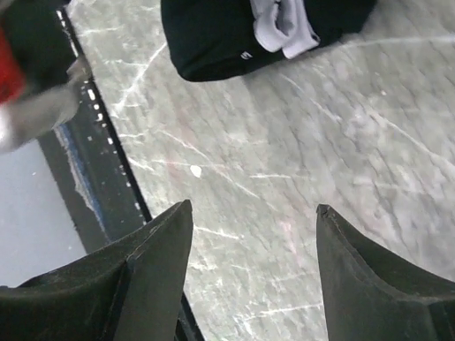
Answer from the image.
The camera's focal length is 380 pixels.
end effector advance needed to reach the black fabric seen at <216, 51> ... 9.1 cm.
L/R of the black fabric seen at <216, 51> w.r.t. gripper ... Left.
